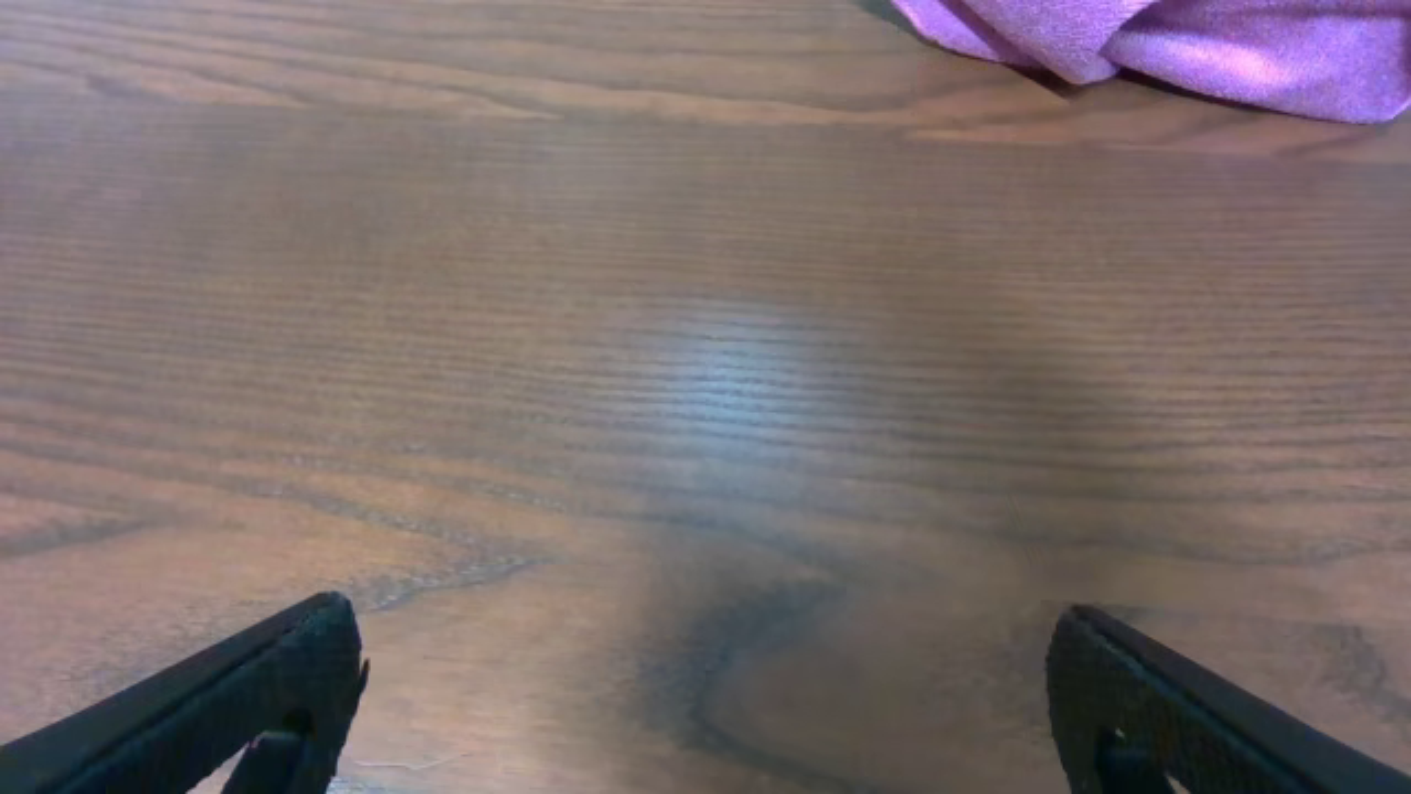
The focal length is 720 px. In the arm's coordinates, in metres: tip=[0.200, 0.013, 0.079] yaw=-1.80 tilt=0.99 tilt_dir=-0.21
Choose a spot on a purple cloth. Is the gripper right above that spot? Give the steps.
Purple cloth: at (1295, 56)
Where the gripper would land: (709, 741)
Offset right in the image ≈ 0.215 m
Offset up in the image ≈ 0.226 m
Image right, in the arm's axes = (cos(yaw), sin(yaw)) = (cos(-1.80), sin(-1.80)) = (-0.227, -0.974)
Image up, in the arm's axes = (-sin(yaw), cos(yaw)) = (0.974, -0.227)
Move = offset right × image right + offset up × image up = 0.215 × (-0.227, -0.974) + 0.226 × (0.974, -0.227) = (0.171, -0.261) m
Target = tip + move = (0.200, 0.013) + (0.171, -0.261) = (0.371, -0.248) m
Distance to move = √(0.171² + (-0.261)²) = 0.312 m
Lined up (within 0.02 m)? 0.312 ≥ 0.02, so no
